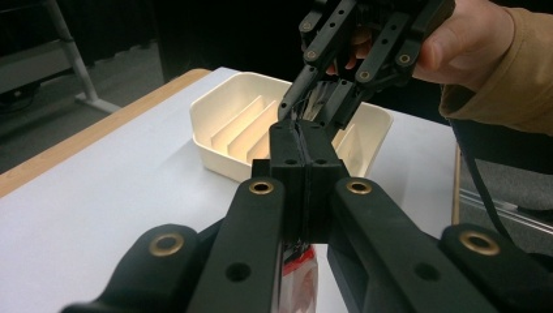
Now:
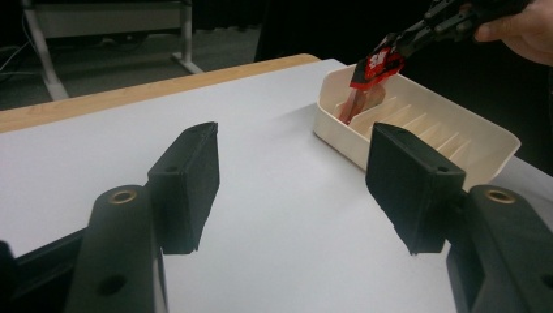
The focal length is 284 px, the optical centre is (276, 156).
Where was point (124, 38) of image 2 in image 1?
[12, 96]
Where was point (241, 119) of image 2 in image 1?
[123, 179]
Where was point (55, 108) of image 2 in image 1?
out of view
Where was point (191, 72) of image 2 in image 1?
[103, 111]
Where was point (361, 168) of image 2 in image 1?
hidden
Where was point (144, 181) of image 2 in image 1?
out of view
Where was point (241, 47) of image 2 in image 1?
[150, 65]
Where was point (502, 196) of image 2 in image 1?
on the gripper
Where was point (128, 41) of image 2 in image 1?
[18, 97]
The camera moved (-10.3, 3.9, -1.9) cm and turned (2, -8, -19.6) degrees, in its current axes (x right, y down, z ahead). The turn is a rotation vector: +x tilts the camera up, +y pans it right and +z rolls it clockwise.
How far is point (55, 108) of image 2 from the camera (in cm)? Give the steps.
In image 1: out of view, so can't triangulate
Estimated depth ≈ 38.6 cm
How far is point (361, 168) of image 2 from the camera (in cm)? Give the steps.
In image 1: hidden, so can't triangulate
Estimated depth ≈ 39.4 cm
